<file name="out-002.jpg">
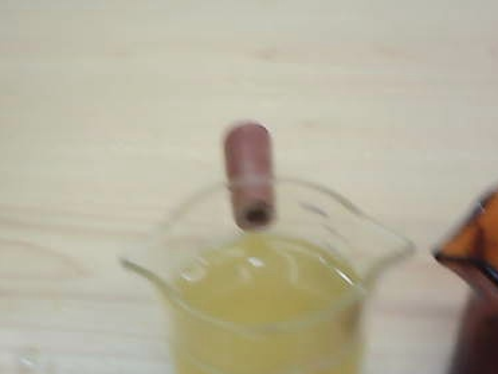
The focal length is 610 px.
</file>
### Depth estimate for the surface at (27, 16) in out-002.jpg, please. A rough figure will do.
Roughly 45 cm from the viewpoint.

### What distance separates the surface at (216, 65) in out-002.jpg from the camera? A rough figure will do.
Approximately 37 cm.

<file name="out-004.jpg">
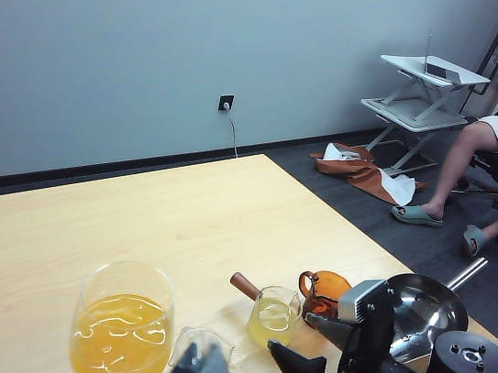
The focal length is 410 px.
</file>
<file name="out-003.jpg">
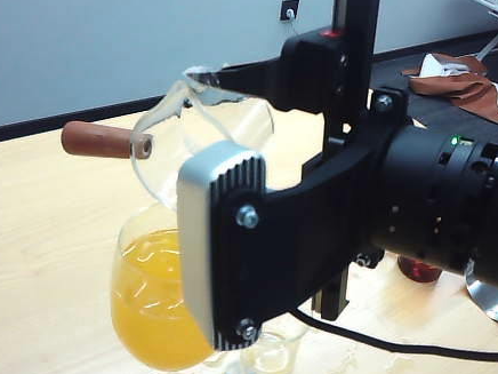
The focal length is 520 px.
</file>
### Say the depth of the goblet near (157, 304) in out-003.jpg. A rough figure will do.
Depth: 29 cm.

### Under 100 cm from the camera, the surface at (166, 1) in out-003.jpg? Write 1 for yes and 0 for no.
0

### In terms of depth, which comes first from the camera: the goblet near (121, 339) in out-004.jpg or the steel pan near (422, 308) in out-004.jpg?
The nearer one is the goblet.

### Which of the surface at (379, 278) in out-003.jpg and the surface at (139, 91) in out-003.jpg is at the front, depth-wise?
That would be the surface at (379, 278) in out-003.jpg.

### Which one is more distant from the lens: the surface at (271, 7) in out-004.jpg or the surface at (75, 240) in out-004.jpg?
My answer is the surface at (271, 7) in out-004.jpg.

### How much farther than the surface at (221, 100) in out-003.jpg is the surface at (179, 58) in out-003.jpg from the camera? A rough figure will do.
Around 194 cm, I think.

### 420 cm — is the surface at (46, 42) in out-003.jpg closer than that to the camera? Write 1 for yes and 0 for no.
1

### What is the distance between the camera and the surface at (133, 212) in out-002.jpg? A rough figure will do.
About 26 cm.

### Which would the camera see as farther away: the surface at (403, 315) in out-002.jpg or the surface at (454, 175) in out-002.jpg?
The surface at (454, 175) in out-002.jpg, it's more distant.

